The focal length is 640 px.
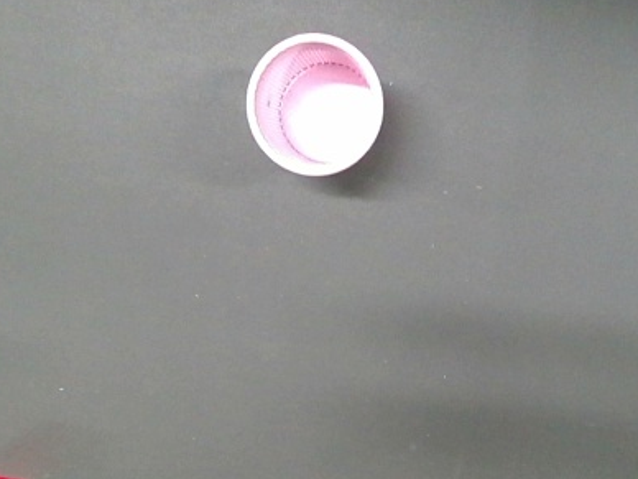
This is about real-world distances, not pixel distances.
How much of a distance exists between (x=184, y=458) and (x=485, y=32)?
0.450 metres

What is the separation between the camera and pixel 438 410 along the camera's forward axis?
54.8cm

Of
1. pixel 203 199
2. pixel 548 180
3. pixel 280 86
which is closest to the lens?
pixel 280 86

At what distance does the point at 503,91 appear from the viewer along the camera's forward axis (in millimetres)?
509

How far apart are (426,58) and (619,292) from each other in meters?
0.249

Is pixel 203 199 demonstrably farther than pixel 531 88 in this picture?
Yes

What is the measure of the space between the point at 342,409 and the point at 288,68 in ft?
0.950

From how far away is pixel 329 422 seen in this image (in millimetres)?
560

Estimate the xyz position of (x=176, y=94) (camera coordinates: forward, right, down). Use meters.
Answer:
(0.538, -0.115, -0.116)

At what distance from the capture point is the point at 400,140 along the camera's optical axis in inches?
20.56

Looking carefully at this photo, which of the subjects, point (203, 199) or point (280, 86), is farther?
point (203, 199)

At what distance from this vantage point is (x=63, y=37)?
0.542 meters

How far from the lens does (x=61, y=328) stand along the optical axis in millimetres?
576

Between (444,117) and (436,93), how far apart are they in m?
0.020

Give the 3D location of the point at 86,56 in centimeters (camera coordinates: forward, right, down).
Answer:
(54.2, -18.8, -14.7)

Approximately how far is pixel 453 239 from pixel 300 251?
0.128m

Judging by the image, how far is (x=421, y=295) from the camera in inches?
21.12

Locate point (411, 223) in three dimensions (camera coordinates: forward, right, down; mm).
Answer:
(530, 78, -13)

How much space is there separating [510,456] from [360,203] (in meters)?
0.262

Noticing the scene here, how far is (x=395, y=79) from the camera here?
1.695 feet

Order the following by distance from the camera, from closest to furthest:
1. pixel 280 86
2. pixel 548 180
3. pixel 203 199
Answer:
pixel 280 86, pixel 548 180, pixel 203 199

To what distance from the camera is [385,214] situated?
531mm

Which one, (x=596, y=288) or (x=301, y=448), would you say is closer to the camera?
(x=596, y=288)
